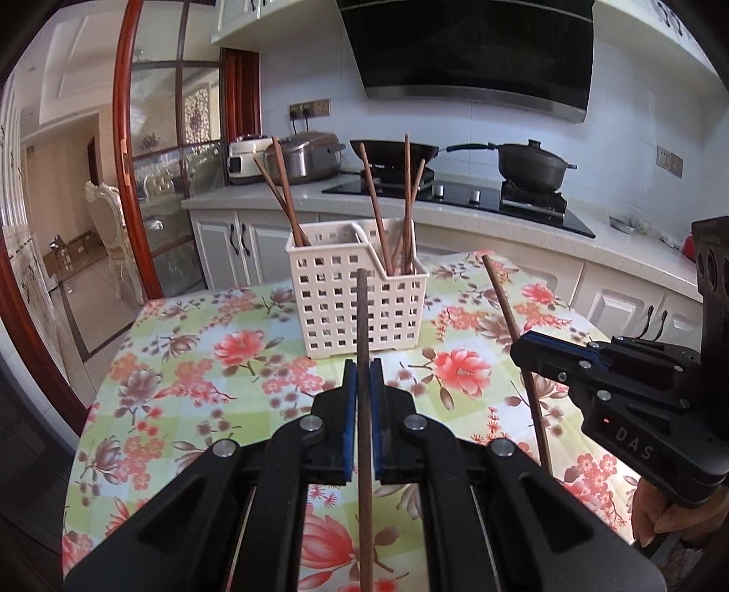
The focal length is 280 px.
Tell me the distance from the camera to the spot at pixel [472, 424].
The spot at pixel [472, 424] lies at roughly 254 mm from the camera.
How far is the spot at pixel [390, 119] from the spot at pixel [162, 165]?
Going straight from the spot at pixel [390, 119] to the spot at pixel [162, 165] covers 1131 mm.
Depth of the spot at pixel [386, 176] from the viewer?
The picture puts the spot at pixel [386, 176] at a depth of 882 mm.
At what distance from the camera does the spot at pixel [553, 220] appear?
Seen from the camera, the spot at pixel [553, 220] lies at a depth of 618 mm.
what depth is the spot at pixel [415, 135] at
Relative to the camera, the spot at pixel [415, 135] sits at a depth of 1062 mm.
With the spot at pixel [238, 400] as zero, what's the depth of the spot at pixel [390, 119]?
The difference in camera distance, the spot at pixel [390, 119] minus the spot at pixel [238, 400], is 784 mm.
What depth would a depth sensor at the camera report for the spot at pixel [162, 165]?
The distance from the camera to the spot at pixel [162, 165] comes out to 1017 mm.
